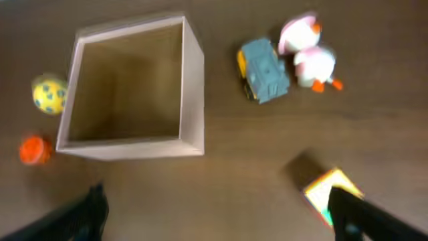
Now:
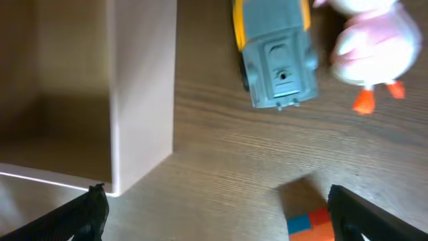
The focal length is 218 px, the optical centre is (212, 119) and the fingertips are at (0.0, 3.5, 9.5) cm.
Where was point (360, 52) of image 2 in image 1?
[305, 62]
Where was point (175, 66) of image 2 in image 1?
[204, 94]
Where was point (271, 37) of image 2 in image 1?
[258, 56]
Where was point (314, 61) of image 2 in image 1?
[283, 66]
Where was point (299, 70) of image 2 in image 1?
[276, 69]
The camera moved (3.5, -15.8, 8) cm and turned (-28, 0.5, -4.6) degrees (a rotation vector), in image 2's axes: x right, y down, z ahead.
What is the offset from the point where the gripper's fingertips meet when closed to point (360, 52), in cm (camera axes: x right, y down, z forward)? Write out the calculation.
Match in image 1: (305, 62)
Lens distortion: small
With the camera's turn undone = (305, 62) rotated by (28, -0.5, 4.6) degrees = (341, -69)
Disparity in y = -69 - 52 = -121 px
Pixels from centre = -69 - 119 = -188 px
Depth = (focal length × move down - pixels from centre × move ahead) / disparity = (218 × (-15.8) - (-188) × 8) / (-121) = (-3444.4 - (-1504)) / (-121) = -1940.4 / (-121) = 16.0 cm
Right of the camera ≈ 11.0 cm
Down from the camera ≈ -5.0 cm
Offset = (right, down, depth) - fingertips = (11.0, -5.0, 16.0) - (0.0, 3.5, 9.5) = (11.0, -8.5, 6.5) cm
Would the fingertips close on that exact spot? no
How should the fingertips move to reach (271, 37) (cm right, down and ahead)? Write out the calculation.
Match in image 1: (258, 56)
Lens distortion: small
With the camera's turn undone = (258, 56) rotated by (28, -0.5, 4.6) degrees = (283, -86)
Disparity in y = -86 - 37 = -123 px
Pixels from centre = -86 - 119 = -205 px
Depth = (focal length × move down - pixels from centre × move ahead) / disparity = (218 × (-15.8) - (-205) × 8) / (-123) = (-3444.4 - (-1640)) / (-123) = -1804.4 / (-123) = 14.7 cm
Right of the camera = (x - centre x) × depth / focal length = (271 - 212) × 14.7 / 218 = 4.0 cm
Down from the camera = (y - centre y) × depth / focal length = (37 - 119) × 14.7 / 218 = -5.5 cm
Offset = (right, down, depth) - fingertips = (4.0, -5.5, 14.7) - (0.0, 3.5, 9.5) = (4.0, -9.0, 5.2) cm
Would the fingertips close on that exact spot? no
